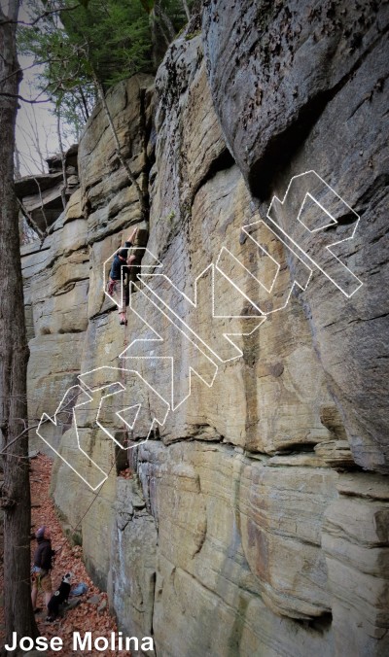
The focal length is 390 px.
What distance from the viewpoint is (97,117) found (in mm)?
12133

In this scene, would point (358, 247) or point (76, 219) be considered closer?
point (358, 247)

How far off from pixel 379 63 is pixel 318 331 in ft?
6.28

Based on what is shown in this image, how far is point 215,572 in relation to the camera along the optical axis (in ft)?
16.7

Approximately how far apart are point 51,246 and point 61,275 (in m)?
2.45

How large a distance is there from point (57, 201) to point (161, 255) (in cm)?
1210

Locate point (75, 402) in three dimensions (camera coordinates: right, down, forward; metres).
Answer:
(-3.95, 2.47, 13.01)

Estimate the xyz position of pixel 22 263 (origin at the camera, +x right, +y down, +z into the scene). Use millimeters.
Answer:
(-7846, -2956, 17922)

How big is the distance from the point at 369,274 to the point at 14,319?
6.14 metres

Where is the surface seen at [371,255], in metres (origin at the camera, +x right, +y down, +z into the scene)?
(1.18, -0.49, 2.62)

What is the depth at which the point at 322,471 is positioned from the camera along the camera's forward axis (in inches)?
149

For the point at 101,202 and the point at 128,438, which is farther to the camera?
the point at 101,202

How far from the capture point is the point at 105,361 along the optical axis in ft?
36.0

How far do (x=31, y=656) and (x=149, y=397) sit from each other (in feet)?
15.1

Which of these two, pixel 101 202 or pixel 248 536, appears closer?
pixel 248 536

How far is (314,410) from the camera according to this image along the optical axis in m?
3.94

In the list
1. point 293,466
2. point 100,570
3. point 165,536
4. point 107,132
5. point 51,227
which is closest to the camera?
point 293,466

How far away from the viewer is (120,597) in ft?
24.4

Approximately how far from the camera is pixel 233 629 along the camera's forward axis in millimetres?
4527

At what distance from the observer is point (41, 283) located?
16.6 meters

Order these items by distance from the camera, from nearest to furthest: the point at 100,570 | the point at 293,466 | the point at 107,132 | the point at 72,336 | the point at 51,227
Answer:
the point at 293,466, the point at 100,570, the point at 107,132, the point at 72,336, the point at 51,227

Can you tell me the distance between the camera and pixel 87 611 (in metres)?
7.80

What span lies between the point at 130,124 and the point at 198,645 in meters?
11.4
